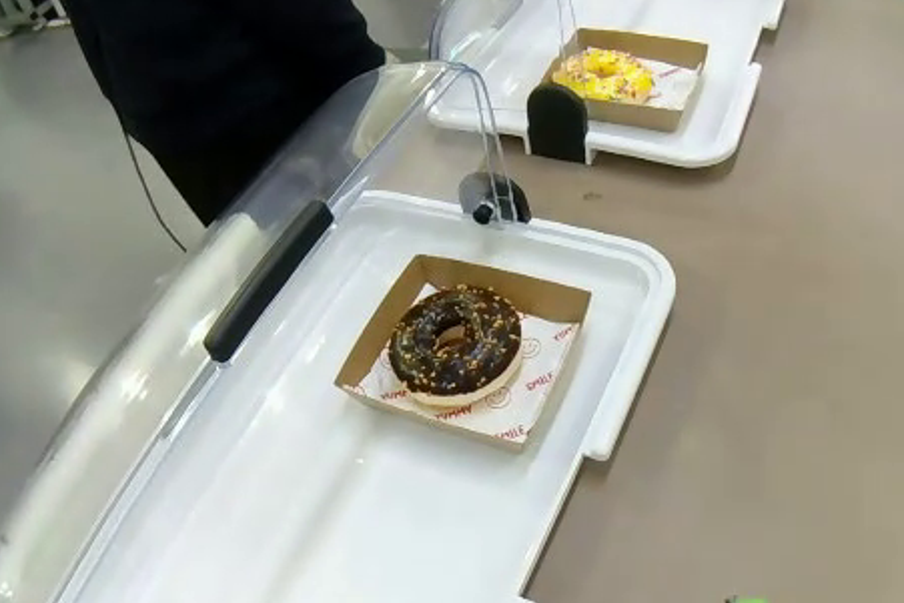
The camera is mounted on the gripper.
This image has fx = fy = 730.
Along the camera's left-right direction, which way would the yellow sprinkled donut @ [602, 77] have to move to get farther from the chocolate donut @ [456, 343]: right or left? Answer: right
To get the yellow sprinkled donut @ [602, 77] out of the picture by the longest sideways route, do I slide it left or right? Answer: left
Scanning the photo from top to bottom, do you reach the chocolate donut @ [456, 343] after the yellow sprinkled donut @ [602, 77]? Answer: yes
